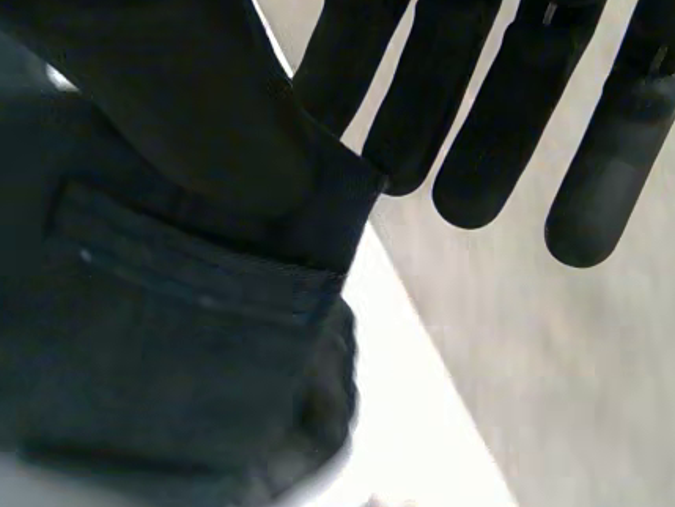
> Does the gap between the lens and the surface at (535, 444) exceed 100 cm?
nope
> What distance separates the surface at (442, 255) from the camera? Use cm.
62 cm
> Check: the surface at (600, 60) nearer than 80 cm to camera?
yep
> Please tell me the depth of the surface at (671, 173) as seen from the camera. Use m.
0.52 m
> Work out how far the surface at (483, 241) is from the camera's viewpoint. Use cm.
60 cm
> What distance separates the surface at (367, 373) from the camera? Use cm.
52 cm
